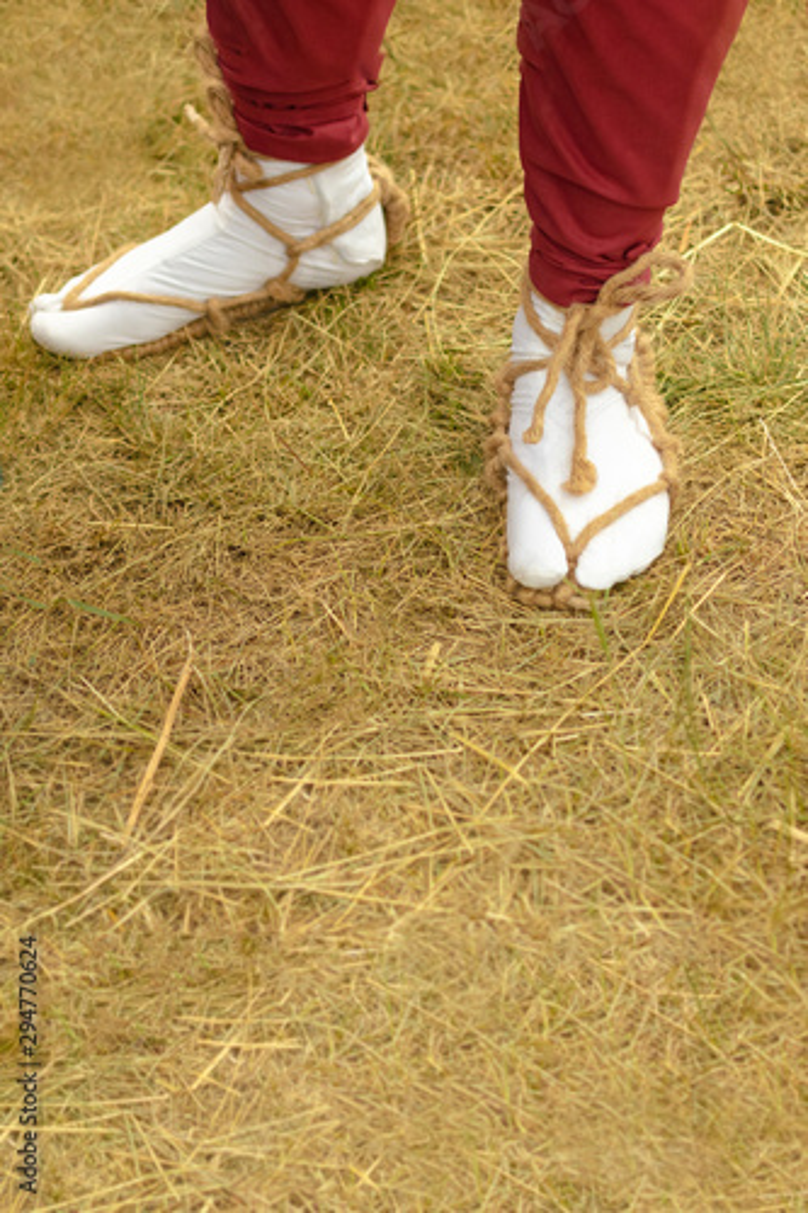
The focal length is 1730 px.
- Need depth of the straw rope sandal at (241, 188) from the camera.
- 106.2 centimetres
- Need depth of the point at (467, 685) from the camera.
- 94.7 centimetres
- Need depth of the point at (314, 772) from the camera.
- 91.8 centimetres
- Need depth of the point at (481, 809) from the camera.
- 90.2 centimetres
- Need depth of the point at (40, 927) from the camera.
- 87.1 centimetres
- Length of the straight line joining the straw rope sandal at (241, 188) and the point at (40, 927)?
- 46.8 centimetres
